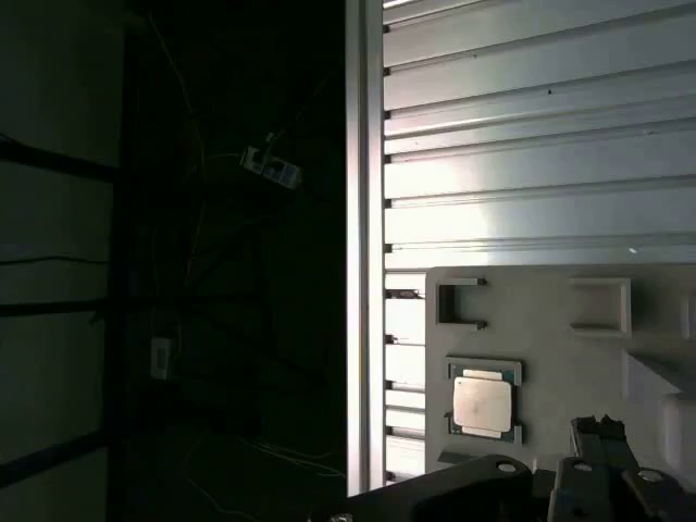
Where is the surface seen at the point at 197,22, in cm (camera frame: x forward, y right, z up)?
(140.1, -48.8, 81.2)

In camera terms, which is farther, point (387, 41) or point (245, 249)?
point (245, 249)

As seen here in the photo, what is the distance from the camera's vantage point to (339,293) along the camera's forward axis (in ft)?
3.962

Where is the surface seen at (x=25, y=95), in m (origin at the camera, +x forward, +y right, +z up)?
(1.275, -0.958, 0.521)

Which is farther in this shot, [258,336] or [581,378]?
[258,336]

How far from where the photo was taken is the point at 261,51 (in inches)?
51.58

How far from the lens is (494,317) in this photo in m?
0.316

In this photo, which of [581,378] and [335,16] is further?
[335,16]

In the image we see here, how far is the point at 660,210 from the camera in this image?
287 mm

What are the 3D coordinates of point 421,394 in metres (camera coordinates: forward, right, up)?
(0.344, 0.060, -0.100)

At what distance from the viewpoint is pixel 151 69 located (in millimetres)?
1470

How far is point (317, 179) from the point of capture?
1.236 meters

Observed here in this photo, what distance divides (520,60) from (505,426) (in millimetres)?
267

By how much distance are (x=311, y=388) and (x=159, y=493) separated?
2.315ft

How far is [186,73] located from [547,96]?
1.399 meters

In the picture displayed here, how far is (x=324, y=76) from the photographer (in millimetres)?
1237

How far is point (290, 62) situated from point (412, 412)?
119.9cm

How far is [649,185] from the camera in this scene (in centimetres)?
29.0

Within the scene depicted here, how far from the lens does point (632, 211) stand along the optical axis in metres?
0.294

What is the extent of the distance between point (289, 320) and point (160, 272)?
51.7cm

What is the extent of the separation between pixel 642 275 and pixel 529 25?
19.9 centimetres
